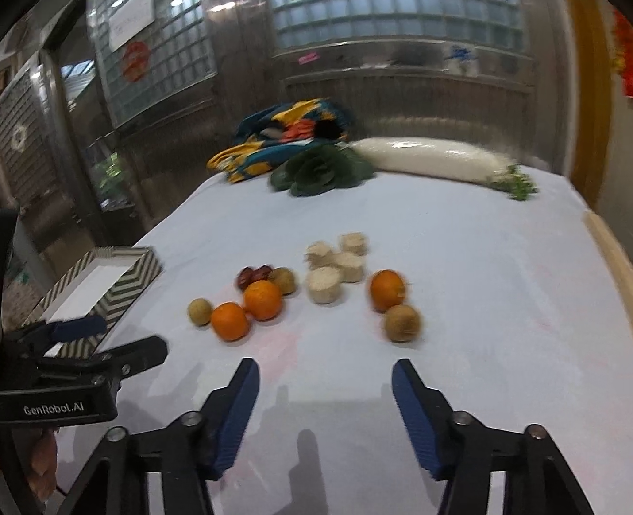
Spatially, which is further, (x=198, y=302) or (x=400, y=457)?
(x=198, y=302)

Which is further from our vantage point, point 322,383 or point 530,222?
point 530,222

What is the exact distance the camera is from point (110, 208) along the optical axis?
1469 mm

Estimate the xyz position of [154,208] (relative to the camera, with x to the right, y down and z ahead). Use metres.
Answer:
(-0.761, -0.253, 1.119)

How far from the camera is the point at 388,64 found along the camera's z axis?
0.510 m

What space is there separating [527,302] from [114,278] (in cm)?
52.6

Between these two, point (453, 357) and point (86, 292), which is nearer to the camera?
point (453, 357)

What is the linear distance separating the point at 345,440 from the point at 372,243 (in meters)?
0.209

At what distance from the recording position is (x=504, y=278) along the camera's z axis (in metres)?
0.221

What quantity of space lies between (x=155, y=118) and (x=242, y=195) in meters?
0.696

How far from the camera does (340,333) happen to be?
204 mm

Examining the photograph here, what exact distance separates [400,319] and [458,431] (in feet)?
0.390

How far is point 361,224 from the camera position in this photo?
0.333 metres

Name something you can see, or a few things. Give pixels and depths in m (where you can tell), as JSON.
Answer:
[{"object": "bare wood strip", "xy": [629, 300]}, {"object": "brown fruit", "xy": [402, 323], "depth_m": 0.177}, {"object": "orange", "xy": [387, 290], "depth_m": 0.200}]

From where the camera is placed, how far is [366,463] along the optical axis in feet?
0.395

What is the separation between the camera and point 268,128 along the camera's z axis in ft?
2.108

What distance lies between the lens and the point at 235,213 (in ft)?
1.417

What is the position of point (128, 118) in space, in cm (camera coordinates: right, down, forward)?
(-78.3, -62.3, 84.3)
